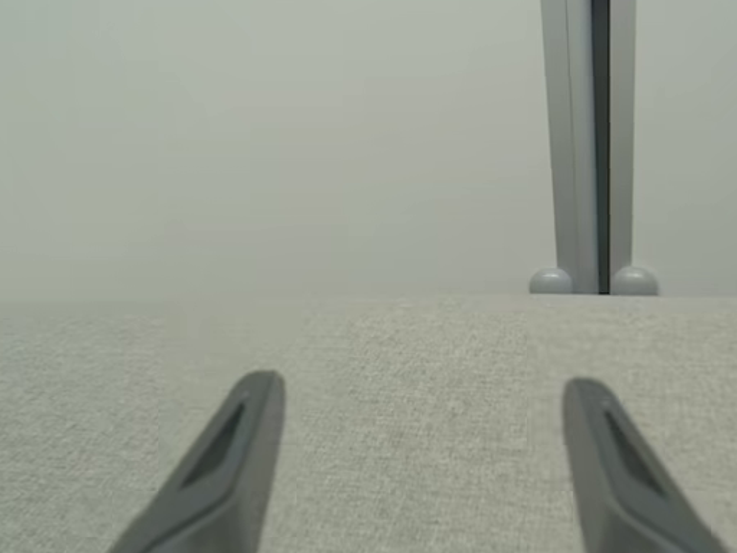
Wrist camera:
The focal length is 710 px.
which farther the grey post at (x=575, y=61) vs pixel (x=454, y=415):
grey post at (x=575, y=61)
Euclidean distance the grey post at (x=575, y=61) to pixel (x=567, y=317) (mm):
303
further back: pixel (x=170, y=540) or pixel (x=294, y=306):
pixel (x=294, y=306)
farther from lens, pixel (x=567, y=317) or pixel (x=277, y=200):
pixel (x=277, y=200)
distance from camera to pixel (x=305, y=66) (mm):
613
